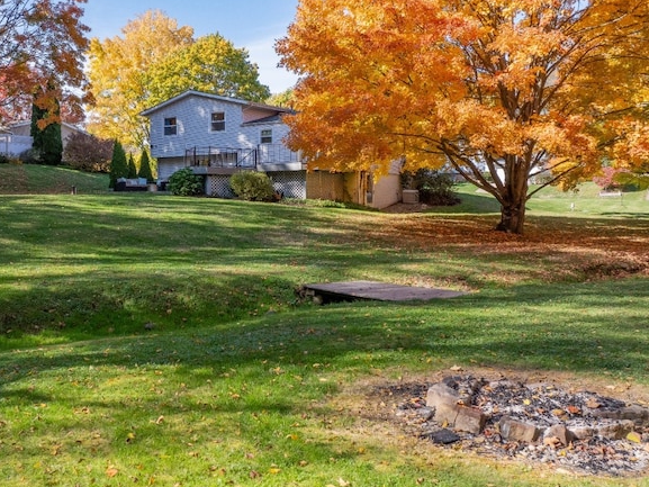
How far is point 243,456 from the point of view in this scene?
376cm

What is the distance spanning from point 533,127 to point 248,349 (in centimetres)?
1173

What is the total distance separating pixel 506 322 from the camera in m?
7.62

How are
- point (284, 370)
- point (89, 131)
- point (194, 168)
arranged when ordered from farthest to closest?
point (89, 131) → point (194, 168) → point (284, 370)

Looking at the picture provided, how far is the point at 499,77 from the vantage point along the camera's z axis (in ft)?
49.8

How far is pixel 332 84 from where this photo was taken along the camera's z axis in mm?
16892

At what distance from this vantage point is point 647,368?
18.4 feet

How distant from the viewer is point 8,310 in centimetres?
855

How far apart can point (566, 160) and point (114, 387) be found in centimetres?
1597

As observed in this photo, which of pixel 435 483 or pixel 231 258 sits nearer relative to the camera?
pixel 435 483

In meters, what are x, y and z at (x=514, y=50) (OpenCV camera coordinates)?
(4.77, -4.86, 14.71)

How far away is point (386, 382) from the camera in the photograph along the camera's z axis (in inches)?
205

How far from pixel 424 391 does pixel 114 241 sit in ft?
39.6

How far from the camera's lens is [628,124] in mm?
16261

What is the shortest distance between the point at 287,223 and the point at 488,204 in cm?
2258

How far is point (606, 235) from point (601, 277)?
916cm

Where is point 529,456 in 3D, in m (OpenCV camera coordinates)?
(1.33, 1.39, 3.82)

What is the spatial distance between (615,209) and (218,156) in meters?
28.4

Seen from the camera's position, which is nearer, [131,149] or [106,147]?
[106,147]

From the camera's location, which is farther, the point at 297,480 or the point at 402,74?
the point at 402,74

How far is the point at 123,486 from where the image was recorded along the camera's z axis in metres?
3.38

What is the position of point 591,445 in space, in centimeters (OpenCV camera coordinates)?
(180, 136, 395)

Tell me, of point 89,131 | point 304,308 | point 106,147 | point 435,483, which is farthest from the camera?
point 89,131
